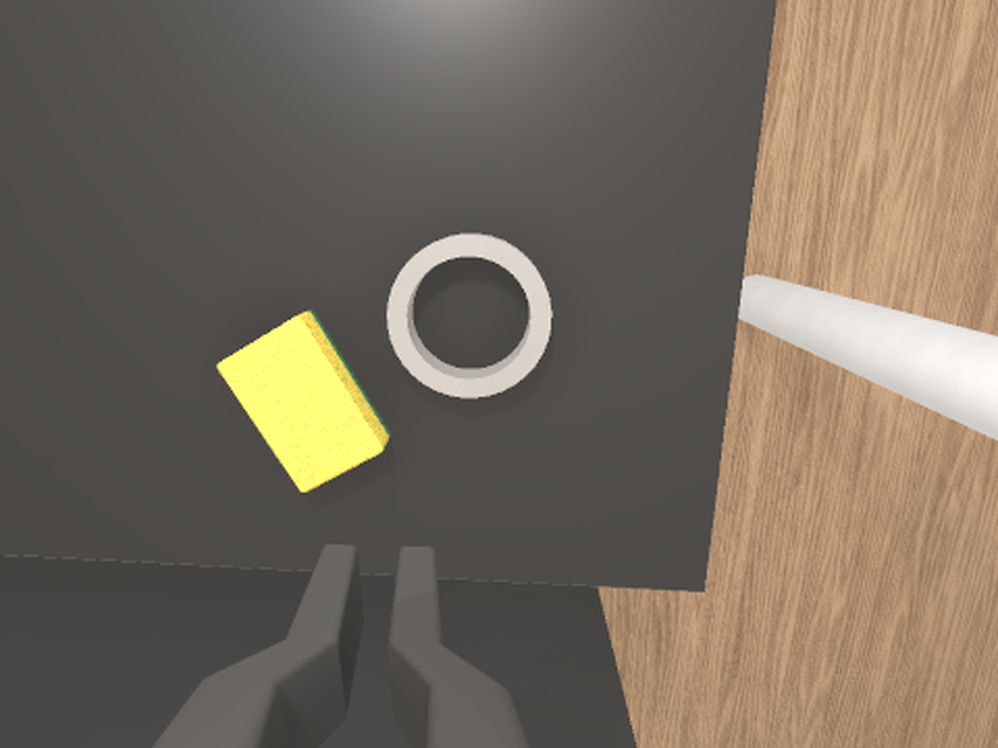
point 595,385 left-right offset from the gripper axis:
10 cm right
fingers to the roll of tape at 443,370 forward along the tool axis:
26 cm
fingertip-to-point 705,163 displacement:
16 cm right, then 4 cm up, then 29 cm forward
